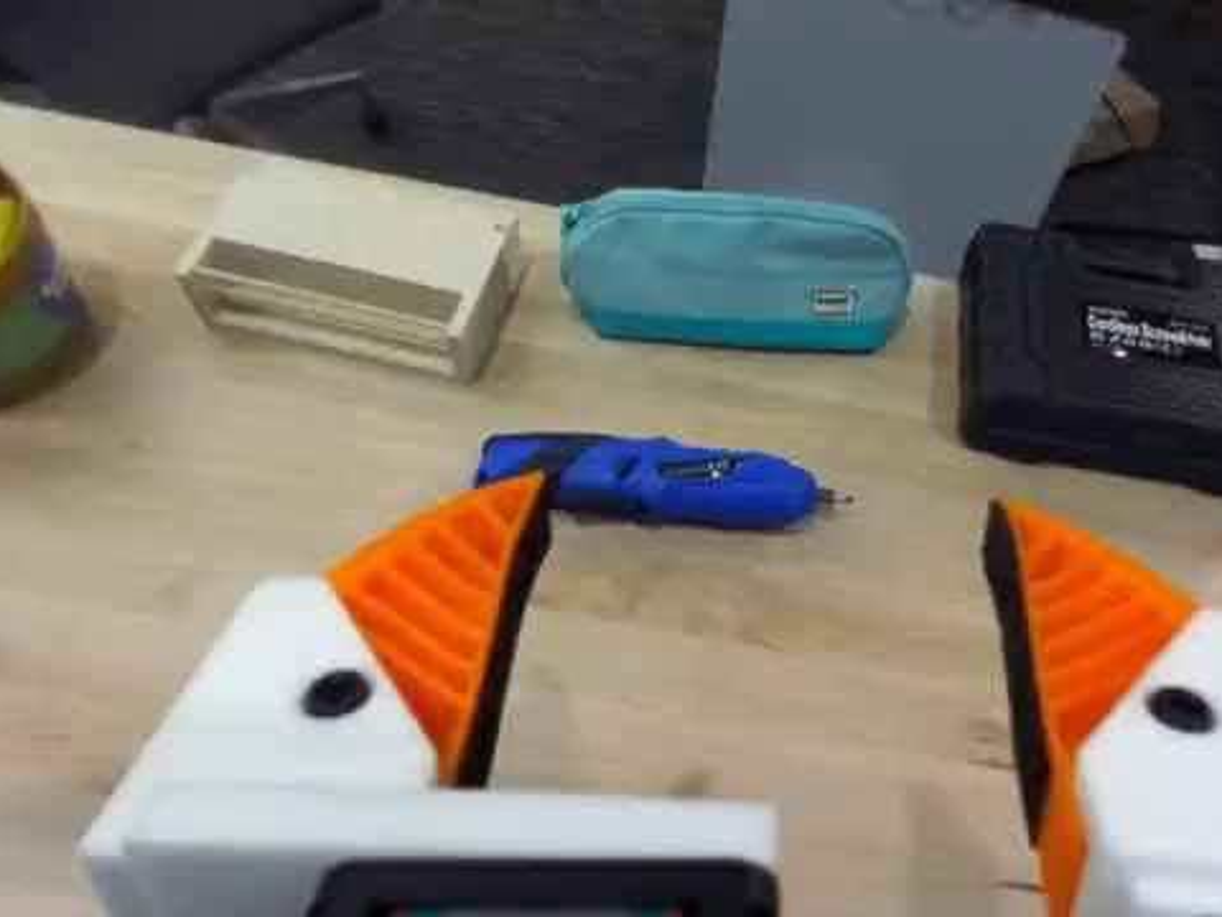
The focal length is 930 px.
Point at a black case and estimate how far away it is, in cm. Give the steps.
Position in the image: (1134, 368)
Edge pixels: (1128, 476), (1150, 258)
Size in pixels = √((1150 - 1128)² + (476 - 258)²) = 219 px
Actual size ≈ 15.3 cm
Depth = focal length × actual size / size in pixels = 930 × 15.3 / 219 = 65.0 cm
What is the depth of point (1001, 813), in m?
0.509
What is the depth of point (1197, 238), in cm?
206.9
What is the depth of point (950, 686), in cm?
54.3
